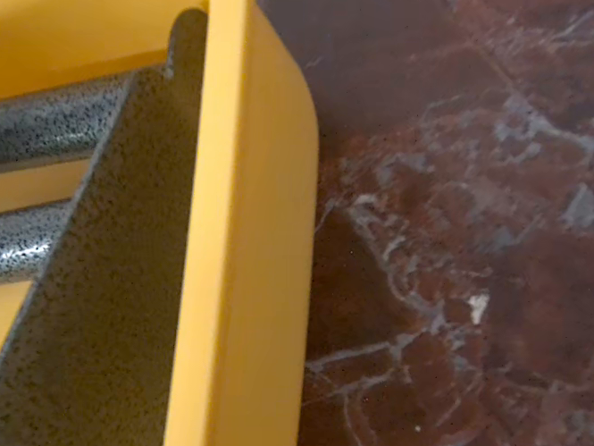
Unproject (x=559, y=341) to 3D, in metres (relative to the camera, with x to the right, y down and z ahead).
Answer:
(0.057, 0.026, 0.144)

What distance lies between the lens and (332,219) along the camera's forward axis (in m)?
0.18

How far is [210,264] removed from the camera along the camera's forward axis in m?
0.10

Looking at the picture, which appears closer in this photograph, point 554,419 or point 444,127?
point 554,419

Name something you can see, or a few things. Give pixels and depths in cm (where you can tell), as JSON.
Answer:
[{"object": "small hoe", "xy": [104, 257], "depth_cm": 11.5}, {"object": "yellow storage box", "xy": [252, 239]}]

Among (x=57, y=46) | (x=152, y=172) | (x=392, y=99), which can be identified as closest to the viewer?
(x=152, y=172)

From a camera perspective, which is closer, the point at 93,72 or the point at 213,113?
the point at 213,113

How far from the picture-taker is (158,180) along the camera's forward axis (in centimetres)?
12.9

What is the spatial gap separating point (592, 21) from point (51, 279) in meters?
0.14

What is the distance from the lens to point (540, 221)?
6.01 inches

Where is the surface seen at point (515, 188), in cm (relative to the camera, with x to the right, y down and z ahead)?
(5.1, -0.6, 15.7)

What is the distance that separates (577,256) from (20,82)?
0.19 m

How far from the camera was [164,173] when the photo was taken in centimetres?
13.1

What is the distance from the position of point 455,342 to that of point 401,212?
0.116 ft

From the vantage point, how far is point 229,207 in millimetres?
103

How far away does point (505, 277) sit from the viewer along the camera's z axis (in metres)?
0.15

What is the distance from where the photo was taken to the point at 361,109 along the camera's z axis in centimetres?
18.2

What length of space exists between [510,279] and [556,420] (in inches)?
1.24
